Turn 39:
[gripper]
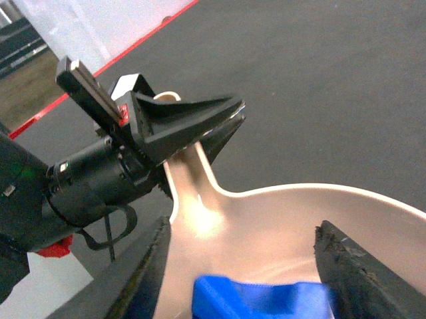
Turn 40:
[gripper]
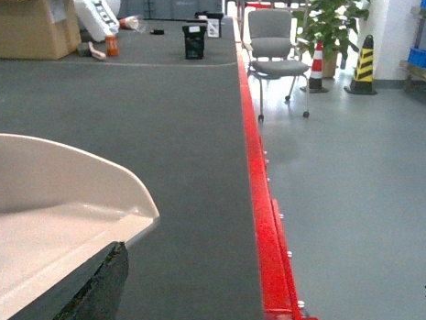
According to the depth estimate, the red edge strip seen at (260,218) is 52.4 cm from the camera.
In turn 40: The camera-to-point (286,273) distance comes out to 41.5 cm.
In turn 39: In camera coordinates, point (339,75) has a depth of 52.9 cm.
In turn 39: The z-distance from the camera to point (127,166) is 19.1 cm.
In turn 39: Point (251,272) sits 17.9 cm from the camera.
